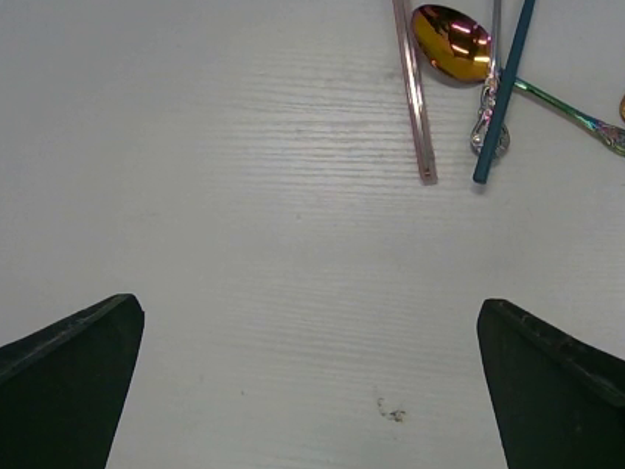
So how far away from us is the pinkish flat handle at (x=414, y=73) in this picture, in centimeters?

Maybe 31.5 cm.

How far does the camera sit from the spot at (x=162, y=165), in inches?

Approximately 13.2 in.

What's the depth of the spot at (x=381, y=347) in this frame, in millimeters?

It's roughly 303 mm from the lens.

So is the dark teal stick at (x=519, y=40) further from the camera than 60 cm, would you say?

no

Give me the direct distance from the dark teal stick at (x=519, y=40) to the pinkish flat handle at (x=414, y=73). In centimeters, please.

Approximately 5.8 cm.

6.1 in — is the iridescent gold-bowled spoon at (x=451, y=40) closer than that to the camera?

no

